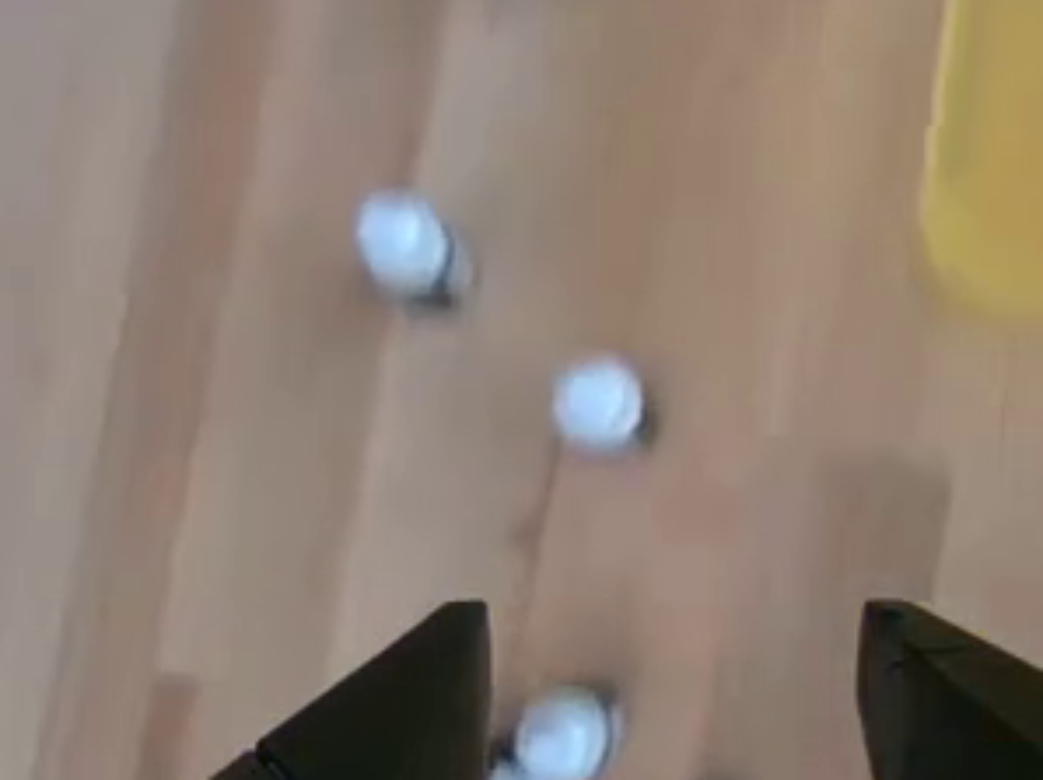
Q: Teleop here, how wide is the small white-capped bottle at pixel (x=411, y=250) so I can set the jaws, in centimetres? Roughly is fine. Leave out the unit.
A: 2
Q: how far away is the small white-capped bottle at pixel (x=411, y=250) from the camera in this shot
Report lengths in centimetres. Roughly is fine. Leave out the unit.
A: 23
